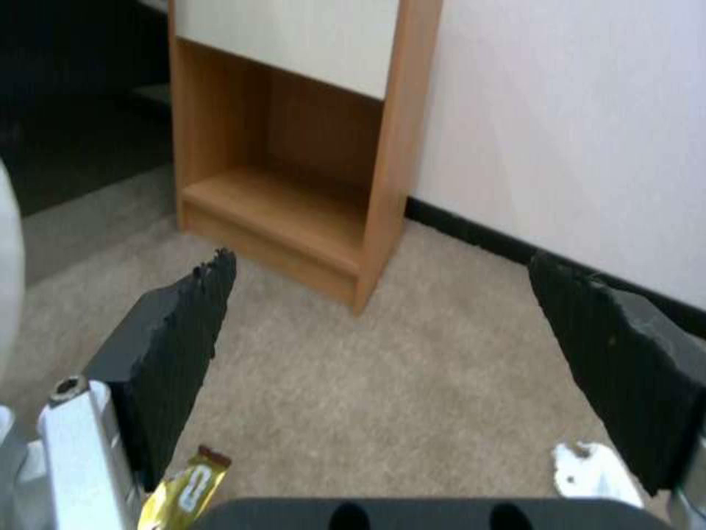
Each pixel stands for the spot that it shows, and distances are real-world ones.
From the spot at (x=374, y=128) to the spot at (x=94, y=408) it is 0.809m.
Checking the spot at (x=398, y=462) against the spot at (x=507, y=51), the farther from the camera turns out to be the spot at (x=507, y=51).
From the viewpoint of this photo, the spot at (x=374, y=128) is 0.825m away.
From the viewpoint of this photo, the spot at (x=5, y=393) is 0.413m away.
